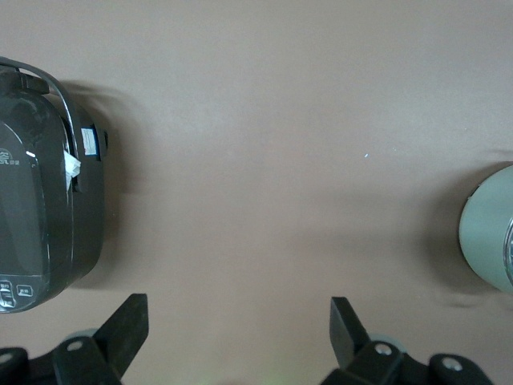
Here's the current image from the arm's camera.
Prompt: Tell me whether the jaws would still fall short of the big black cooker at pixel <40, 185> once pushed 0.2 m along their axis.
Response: yes

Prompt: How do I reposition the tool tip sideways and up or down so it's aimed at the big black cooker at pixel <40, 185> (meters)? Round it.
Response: left: 0.30, up: 0.05

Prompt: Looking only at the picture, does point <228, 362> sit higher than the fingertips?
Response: no

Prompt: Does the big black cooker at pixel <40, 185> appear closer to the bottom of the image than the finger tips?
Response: no

